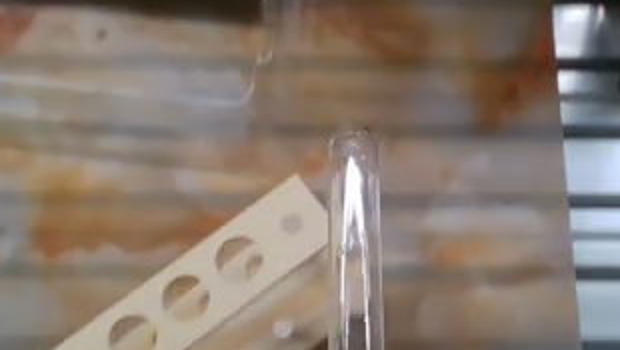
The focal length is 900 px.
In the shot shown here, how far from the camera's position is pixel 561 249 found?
47.8cm

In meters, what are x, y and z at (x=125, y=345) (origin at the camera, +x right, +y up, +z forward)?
(-0.082, -0.076, 0.410)

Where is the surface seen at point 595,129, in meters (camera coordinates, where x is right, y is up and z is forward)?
(0.158, 0.026, 0.492)

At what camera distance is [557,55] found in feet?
1.647

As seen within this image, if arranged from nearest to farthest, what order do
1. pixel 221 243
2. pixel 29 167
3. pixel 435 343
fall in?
pixel 221 243 → pixel 435 343 → pixel 29 167

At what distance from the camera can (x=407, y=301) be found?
48.0 cm

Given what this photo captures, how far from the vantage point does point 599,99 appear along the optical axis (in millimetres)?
495

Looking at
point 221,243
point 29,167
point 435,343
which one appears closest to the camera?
point 221,243

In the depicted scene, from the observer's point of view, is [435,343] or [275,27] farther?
[275,27]

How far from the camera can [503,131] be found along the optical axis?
49.4cm

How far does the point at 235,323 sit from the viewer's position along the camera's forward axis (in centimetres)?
47.3

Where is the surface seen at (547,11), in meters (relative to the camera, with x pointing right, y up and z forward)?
(0.135, 0.093, 0.506)

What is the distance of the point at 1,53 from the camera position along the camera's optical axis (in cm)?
52.6

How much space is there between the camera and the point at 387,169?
495 mm

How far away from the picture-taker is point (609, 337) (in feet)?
1.538

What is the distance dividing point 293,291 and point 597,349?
6.43 inches

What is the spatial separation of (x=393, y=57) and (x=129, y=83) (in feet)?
0.489

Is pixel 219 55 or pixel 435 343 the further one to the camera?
pixel 219 55

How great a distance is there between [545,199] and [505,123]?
48 millimetres

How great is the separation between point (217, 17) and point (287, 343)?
18.9 centimetres

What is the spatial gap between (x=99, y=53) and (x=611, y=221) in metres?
0.300

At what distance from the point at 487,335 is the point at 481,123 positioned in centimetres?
11.6

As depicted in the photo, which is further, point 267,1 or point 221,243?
point 267,1
